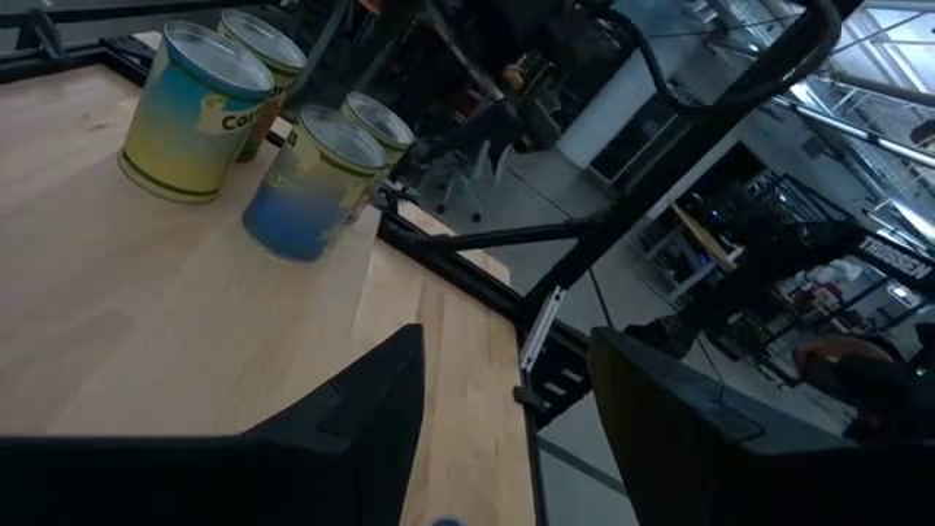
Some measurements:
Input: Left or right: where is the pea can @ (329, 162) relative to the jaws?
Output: That's left.
